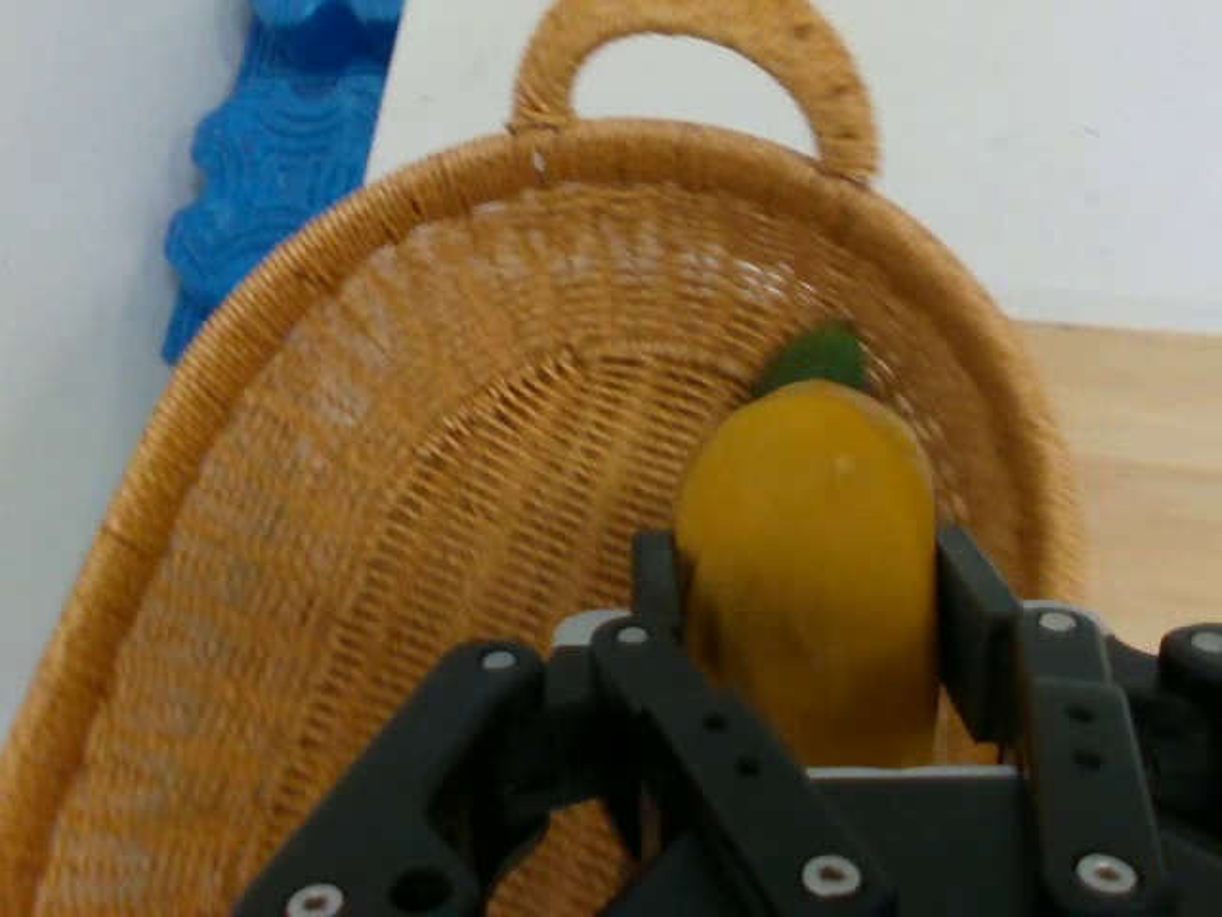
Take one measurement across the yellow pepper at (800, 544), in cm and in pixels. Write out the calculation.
Physical size ≈ 4.0 cm
Endpoints: (677, 547), (935, 541)
Apparent size = √((935 - 677)² + (547 - 541)²) = 258 px
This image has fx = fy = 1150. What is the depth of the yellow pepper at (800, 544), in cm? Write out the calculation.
Depth = focal length · physical size / apparent size = 1150 · 4.0 / 258 = 17.8 cm
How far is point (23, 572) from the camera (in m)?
0.509
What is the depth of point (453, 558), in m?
0.389
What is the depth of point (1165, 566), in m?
0.344
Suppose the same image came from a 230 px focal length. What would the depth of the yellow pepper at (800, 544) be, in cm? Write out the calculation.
Depth = focal length · physical size / apparent size = 230 · 4.0 / 258 = 3.6 cm
